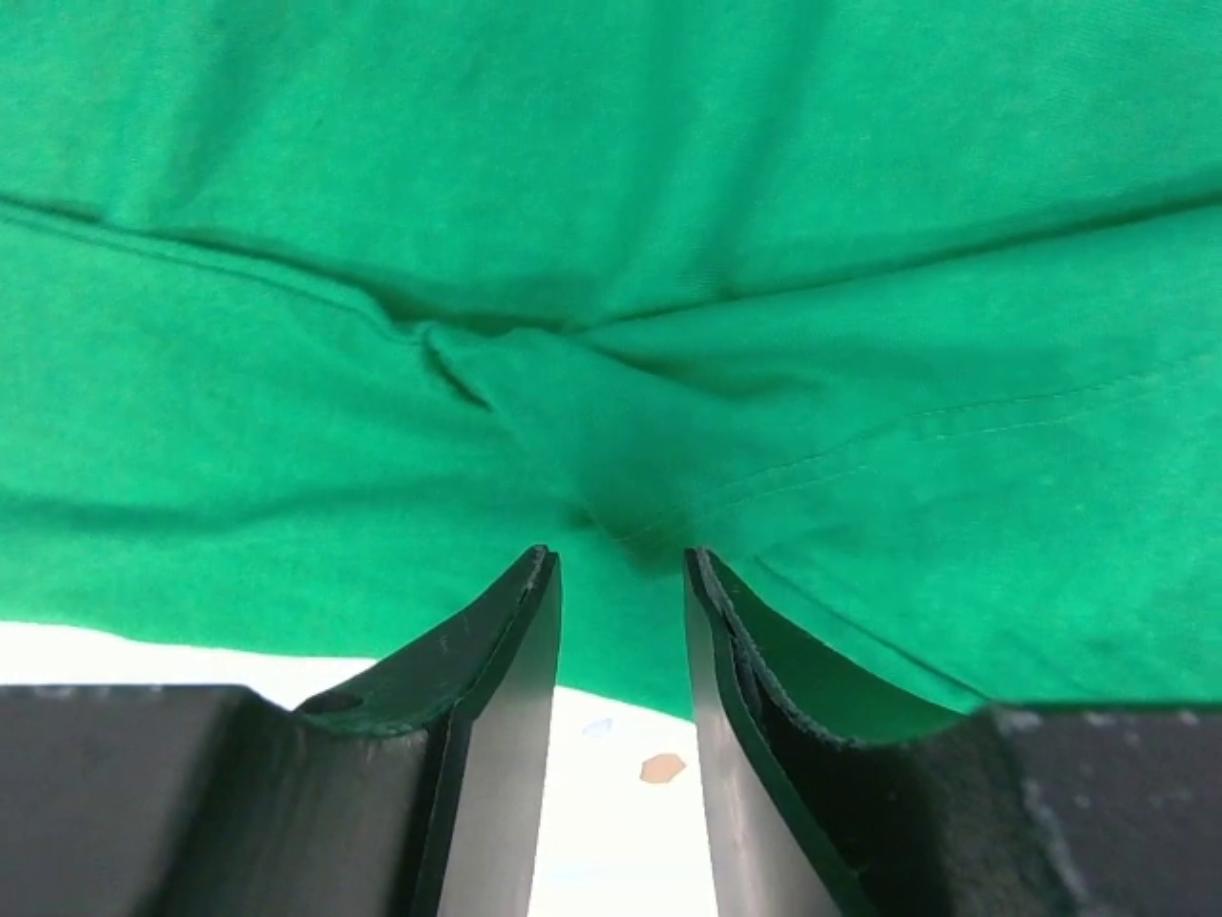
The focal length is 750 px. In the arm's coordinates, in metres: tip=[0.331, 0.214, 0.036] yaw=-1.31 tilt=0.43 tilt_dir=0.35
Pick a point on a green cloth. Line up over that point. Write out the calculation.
Green cloth: pixel (392, 295)
Where the gripper would land: (623, 513)
Gap right in the picture ≈ -0.046 m
Gap up in the picture ≈ 0.048 m
Picture right, in the arm's axes = (cos(yaw), sin(yaw)) = (cos(-1.31), sin(-1.31)) = (0.258, -0.966)
Picture up, in the arm's axes = (-sin(yaw), cos(yaw)) = (0.966, 0.258)
Move = gap right * picture right + gap up * picture up = -0.046 * (0.258, -0.966) + 0.048 * (0.966, 0.258) = (0.035, 0.057) m
Goal = tip + move = (0.331, 0.214) + (0.035, 0.057) = (0.366, 0.271) m
Distance to move = sqrt(0.035^2 + 0.057^2) = 0.067 m
Lined up already (within 0.02 m)? 0.067 >= 0.02, so no
